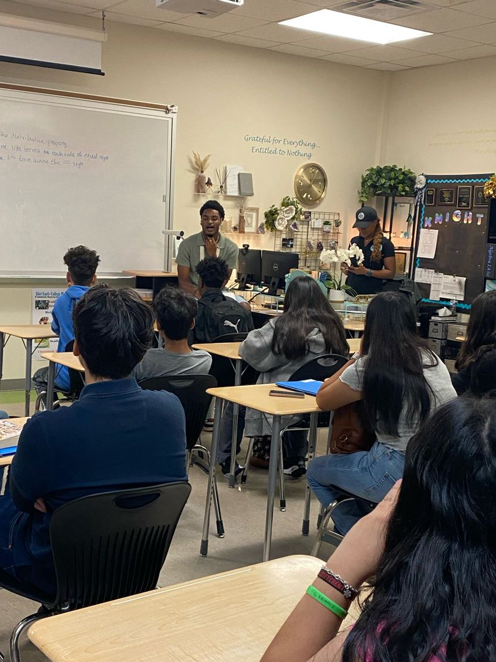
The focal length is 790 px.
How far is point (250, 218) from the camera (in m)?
7.719
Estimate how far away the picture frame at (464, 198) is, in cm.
747.3
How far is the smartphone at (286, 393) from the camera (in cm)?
338.2
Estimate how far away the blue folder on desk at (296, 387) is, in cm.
350.4
